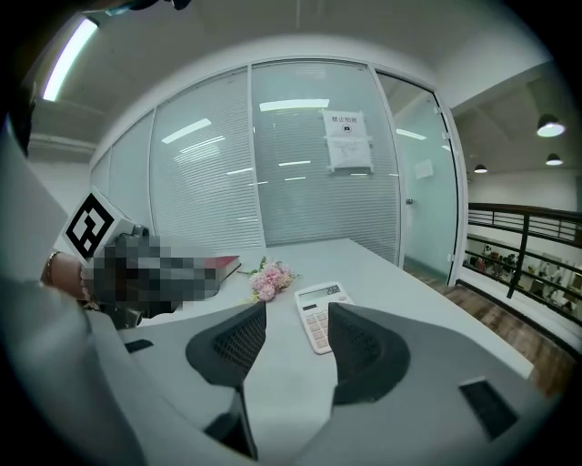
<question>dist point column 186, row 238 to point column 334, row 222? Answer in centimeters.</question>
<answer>123.6</answer>
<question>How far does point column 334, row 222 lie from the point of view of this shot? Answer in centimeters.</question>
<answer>100.2</answer>
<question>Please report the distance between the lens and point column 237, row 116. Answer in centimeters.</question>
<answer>85.4</answer>
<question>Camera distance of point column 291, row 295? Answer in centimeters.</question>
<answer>38.3</answer>
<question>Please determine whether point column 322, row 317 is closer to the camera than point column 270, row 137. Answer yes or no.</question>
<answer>Yes</answer>
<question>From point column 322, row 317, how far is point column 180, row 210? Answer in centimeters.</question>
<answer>131.6</answer>
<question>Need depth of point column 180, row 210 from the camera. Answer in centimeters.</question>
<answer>98.2</answer>
